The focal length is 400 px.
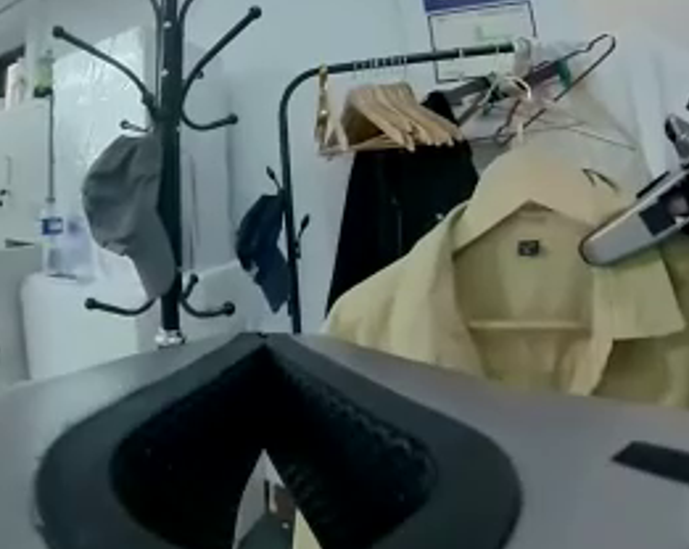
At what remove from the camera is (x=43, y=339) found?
95.5 centimetres

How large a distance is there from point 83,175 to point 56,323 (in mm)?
420

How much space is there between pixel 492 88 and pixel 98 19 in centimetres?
166.1

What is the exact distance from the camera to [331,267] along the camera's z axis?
1268mm

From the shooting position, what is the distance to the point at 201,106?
102.8 centimetres

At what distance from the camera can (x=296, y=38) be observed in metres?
1.11

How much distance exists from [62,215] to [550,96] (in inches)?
52.23

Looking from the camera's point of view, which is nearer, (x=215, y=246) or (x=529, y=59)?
(x=529, y=59)

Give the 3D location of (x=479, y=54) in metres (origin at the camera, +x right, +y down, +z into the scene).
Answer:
(0.347, -0.501, 0.859)

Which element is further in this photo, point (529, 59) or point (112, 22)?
point (112, 22)

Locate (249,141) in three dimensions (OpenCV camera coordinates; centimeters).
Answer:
(-30.8, -43.3, 123.8)

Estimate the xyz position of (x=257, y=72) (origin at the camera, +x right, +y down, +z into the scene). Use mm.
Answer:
(-275, -661, 1176)

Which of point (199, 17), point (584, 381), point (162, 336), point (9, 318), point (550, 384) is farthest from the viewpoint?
point (199, 17)

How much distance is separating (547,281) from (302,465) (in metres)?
0.31

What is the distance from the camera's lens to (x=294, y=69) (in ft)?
3.75

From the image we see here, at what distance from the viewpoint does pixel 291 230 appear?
101.9 centimetres

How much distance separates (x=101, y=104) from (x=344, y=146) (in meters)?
0.69

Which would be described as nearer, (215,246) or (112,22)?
(215,246)

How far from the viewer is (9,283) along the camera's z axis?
93.1cm

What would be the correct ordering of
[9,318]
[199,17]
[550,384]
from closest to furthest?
1. [550,384]
2. [9,318]
3. [199,17]

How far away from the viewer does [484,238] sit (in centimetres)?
37.2

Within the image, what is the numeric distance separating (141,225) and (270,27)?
93.4cm

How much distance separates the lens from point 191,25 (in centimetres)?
119.8
